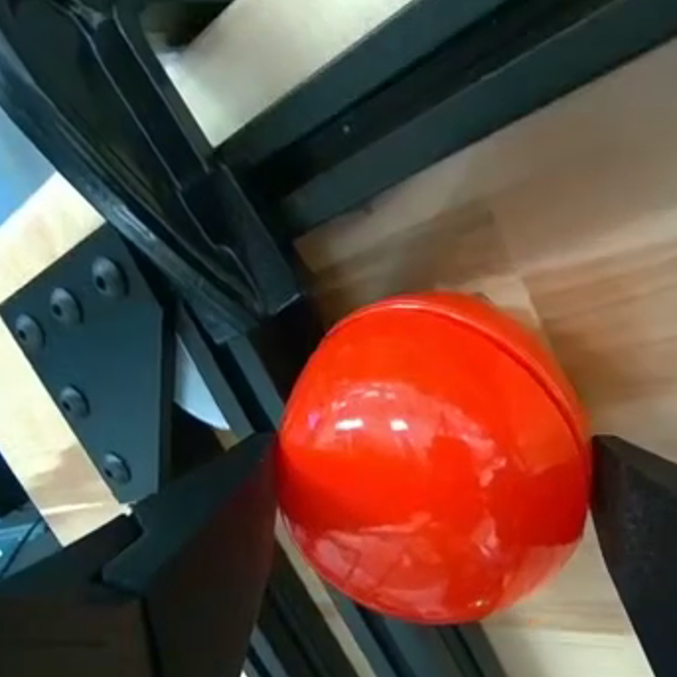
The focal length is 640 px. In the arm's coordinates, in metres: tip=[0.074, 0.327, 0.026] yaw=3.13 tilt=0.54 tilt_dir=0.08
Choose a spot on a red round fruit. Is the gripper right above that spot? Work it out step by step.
Red round fruit: pixel (429, 480)
Going straight down, the gripper lands at: (435, 461)
Gap right in the image ≈ 0.006 m
Gap up in the image ≈ 0.006 m (measured in the arm's xy plane; from this camera angle, the point appears below the landing spot)
Image right, in the arm's axes = (cos(yaw), sin(yaw)) = (cos(3.13), sin(3.13)) = (-1.000, 0.012)
Image up, in the arm's axes = (-sin(yaw), cos(yaw)) = (-0.012, -1.000)
Move = gap right × image right + gap up × image up = 0.006 × (-1.000, 0.012) + 0.006 × (-0.012, -1.000) = (-0.006, -0.006) m
Goal = tip + move = (0.074, 0.327) + (-0.006, -0.006) = (0.068, 0.321) m
Length of the move = √((-0.006)² + (-0.006)²) = 0.008 m
Lined up (within 0.02 m)? 0.008 < 0.02, so yes
